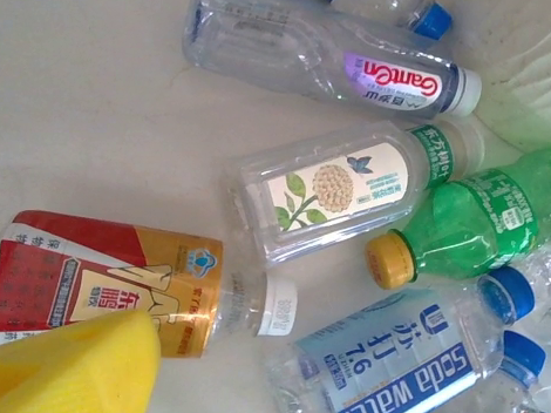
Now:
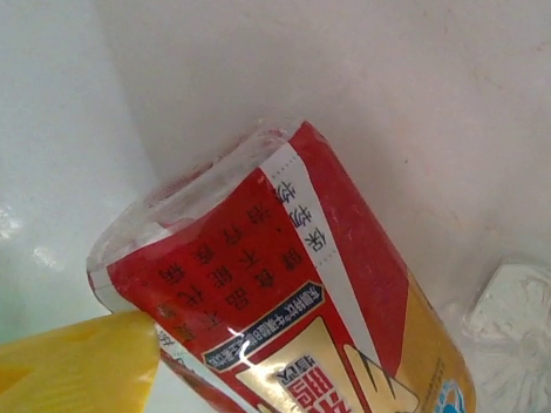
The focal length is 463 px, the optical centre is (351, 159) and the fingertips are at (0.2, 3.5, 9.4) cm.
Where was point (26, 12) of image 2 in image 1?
out of view
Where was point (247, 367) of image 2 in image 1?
[71, 312]
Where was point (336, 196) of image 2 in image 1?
[51, 223]
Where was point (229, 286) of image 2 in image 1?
[31, 289]
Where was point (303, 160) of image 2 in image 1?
[22, 223]
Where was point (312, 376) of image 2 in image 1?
[105, 293]
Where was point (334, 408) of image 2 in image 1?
[129, 298]
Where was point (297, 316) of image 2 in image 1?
[73, 276]
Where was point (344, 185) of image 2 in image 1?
[53, 218]
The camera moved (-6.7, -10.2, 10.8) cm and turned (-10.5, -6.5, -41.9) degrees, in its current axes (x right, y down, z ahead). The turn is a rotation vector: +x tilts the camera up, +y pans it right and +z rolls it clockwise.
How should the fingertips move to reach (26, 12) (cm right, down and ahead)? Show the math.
Same point in image 1: out of view, so can't triangulate
Estimated depth ≈ 12.2 cm
Right of the camera = (x - centre x) * depth / focal length = (26 - 351) * 12.2 / 463 = -8.6 cm
Down from the camera = (y - centre y) * depth / focal length = (12 - 159) * 12.2 / 463 = -3.9 cm
From the fingertips = (right, down, depth) - fingertips = (-8.6, -3.9, 12.2) - (0.2, 3.5, 9.4) = (-8.8, -7.4, 2.8) cm
Would closing now pinch that exact spot? no
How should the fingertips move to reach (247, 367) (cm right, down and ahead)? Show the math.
Same point in image 1: (71, 312)
Lens distortion: small
Without the rotation = (71, 312) rotated by (10.5, 6.5, 41.9) degrees = (136, 33)
Parallax in y = 33 - 367 = -334 px
Pixels from centre = 33 - 159 = -126 px
Depth = (focal length * move down - pixels from centre * move ahead) / parallax = (463 * (-10.2) - (-126) * 10.8) / (-334) = (-4722.6 - (-1360.8)) / (-334) = -3361.8 / (-334) = 10.1 cm
Right of the camera = (x - centre x) * depth / focal length = (247 - 351) * 10.1 / 463 = -2.3 cm
Down from the camera = (y - centre y) * depth / focal length = (367 - 159) * 10.1 / 463 = 4.5 cm
From the fingertips = (right, down, depth) - fingertips = (-2.3, 4.5, 10.1) - (0.2, 3.5, 9.4) = (-2.5, 1.0, 0.7) cm
Would closing now pinch that exact spot? maybe
